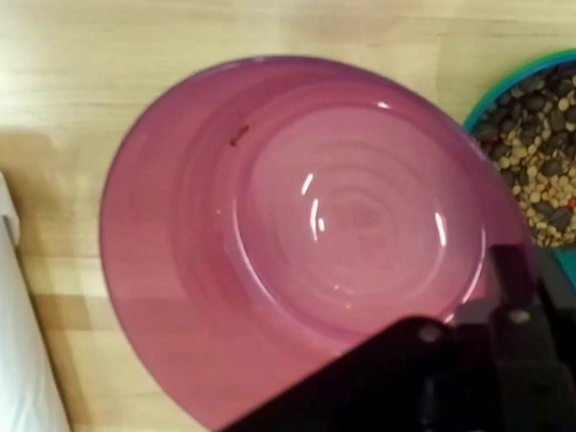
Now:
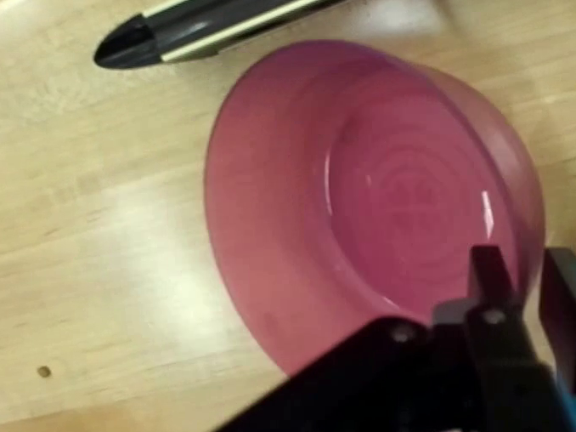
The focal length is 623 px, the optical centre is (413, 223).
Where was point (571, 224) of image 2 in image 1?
[479, 72]
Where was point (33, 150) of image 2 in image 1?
out of view
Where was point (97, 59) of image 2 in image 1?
out of view
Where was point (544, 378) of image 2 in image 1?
on the gripper
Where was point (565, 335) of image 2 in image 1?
on the gripper
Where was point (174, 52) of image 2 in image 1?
out of view
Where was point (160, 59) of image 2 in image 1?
out of view
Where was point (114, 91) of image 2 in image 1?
out of view
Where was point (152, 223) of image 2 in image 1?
out of view
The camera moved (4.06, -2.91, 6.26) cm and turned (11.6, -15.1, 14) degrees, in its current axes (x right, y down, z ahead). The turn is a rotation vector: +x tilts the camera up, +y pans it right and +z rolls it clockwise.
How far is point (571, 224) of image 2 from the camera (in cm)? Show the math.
Same point in image 1: (479, 72)
Lens distortion: small
Corrected for the turn = (479, 72) rotated by (-11.6, 15.1, -14) degrees = (623, 163)
Parallax in y = 163 - 224 = -61 px
Pixels from centre = 163 - 223 = -60 px
Depth = (focal length × move down - pixels from centre × move ahead) / parallax = (623 × (-2.91) - (-60) × 6.26) / (-61) = (-1812.93 - (-375.6)) / (-61) = -1437.33 / (-61) = 23.6 cm
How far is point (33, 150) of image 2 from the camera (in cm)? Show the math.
Same point in image 1: out of view, so can't triangulate
Depth ≈ 26.6 cm
